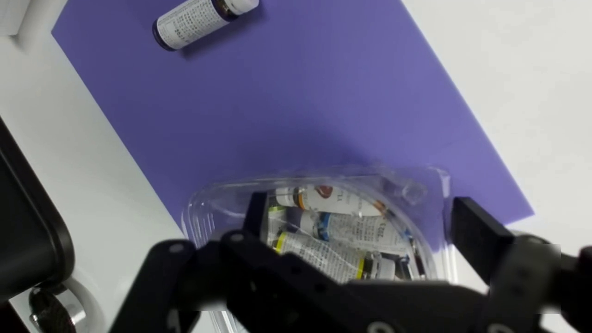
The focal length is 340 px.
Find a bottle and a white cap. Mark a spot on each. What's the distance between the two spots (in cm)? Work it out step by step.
Bottle: pixel (321, 198), depth ≈ 21.9 cm
White cap: pixel (387, 264), depth ≈ 21.3 cm
Difference in the image plane ≈ 5.8 cm
Depth difference = 21.9 − 21.3 = 0.6 cm
Straight-line distance = √(difference in the image plane² + depth difference²) = √(5.8² + 0.6²) = 5.8 cm
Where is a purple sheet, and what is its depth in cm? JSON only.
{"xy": [313, 86], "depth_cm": 23.0}
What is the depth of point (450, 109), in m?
0.20
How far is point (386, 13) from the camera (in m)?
0.20
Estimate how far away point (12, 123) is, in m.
0.40
